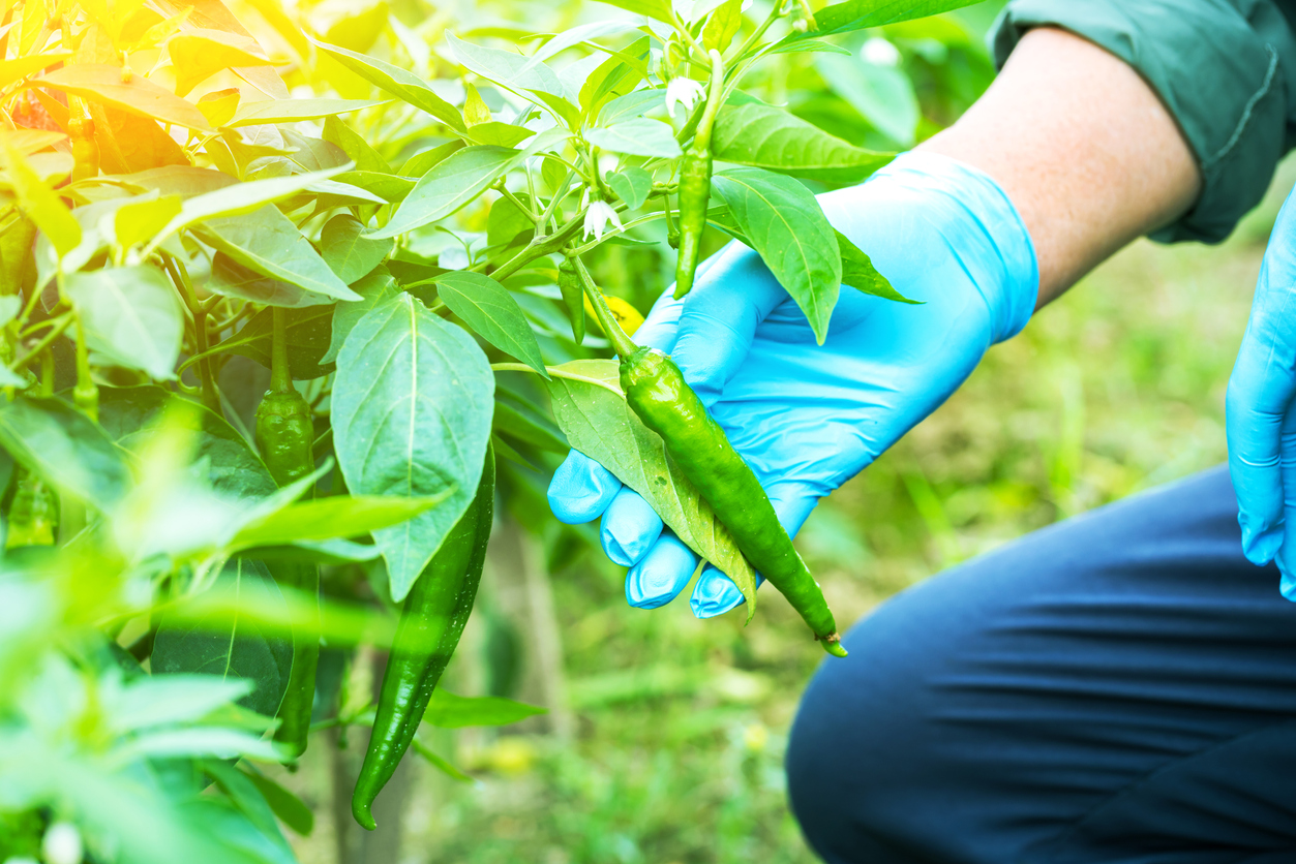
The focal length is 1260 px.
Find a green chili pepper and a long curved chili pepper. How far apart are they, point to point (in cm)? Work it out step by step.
Green chili pepper: at (296, 576), depth: about 36.7 cm
Long curved chili pepper: at (426, 643), depth: about 38.8 cm
Gap in the image plane: about 4.2 cm
Depth gap = 38.8 - 36.7 = 2.1 cm
Total distance = sqrt(gap in the image plane^2 + depth gap^2) = sqrt(4.2^2 + 2.1^2) = 4.7 cm
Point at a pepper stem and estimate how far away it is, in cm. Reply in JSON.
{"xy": [604, 313], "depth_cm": 39.5}
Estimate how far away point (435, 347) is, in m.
0.346
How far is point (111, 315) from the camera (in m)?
0.279
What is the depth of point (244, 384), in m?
0.465
